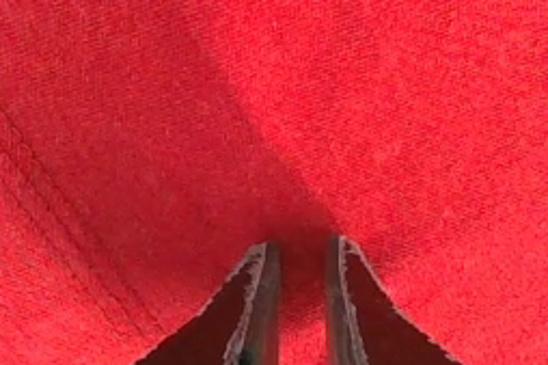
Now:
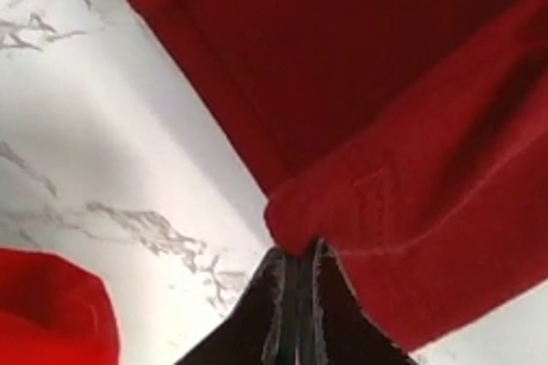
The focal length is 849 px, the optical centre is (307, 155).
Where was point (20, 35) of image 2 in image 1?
out of view
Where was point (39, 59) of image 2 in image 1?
out of view
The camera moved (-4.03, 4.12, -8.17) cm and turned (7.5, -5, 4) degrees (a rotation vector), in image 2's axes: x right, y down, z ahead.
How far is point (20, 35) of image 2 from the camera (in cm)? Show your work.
Same point in image 1: out of view, so can't triangulate
Depth ≈ 21.8 cm
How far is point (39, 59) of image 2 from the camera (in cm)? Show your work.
Same point in image 1: out of view, so can't triangulate
Depth ≈ 22.0 cm
